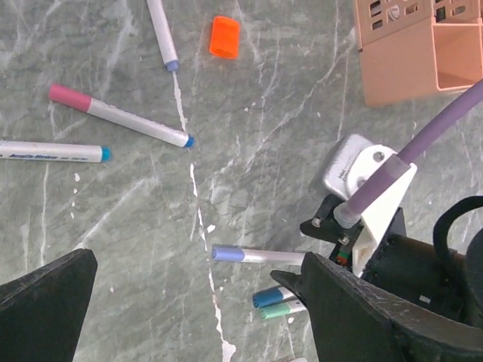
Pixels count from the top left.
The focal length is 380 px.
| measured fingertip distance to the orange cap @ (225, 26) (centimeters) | 27.0 |
